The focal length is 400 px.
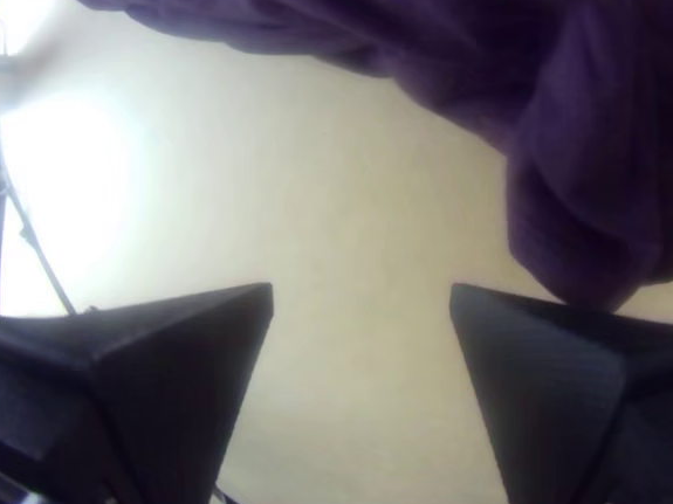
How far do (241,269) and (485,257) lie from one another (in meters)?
0.13

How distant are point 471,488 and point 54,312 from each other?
16.55 inches

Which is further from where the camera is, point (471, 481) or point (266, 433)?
point (266, 433)

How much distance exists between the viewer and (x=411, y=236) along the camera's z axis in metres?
0.18

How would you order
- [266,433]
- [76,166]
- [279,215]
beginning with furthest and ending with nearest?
[76,166] > [266,433] > [279,215]

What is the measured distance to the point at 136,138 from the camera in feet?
0.83

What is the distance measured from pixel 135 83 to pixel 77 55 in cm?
11.1

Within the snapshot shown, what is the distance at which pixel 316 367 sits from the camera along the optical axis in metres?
0.22

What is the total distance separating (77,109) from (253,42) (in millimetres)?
212

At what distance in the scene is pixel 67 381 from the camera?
4.4cm

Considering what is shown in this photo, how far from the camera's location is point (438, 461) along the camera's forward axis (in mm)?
203

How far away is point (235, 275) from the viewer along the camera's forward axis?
23.2 cm

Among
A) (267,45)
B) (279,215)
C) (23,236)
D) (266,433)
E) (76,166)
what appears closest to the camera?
(267,45)

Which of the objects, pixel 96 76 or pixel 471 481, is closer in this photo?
pixel 471 481

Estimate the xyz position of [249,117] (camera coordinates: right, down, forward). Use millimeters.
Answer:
(-49, -73, 210)

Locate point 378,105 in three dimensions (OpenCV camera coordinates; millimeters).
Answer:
(20, -69, 180)

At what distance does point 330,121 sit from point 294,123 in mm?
21

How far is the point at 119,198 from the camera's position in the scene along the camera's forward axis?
27.0 centimetres

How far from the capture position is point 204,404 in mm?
75

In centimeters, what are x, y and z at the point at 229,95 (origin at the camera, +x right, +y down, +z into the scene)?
(-6.3, -8.8, 21.3)

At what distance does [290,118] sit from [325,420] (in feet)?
0.57

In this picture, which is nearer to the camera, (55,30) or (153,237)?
(153,237)

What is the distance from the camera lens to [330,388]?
221 millimetres
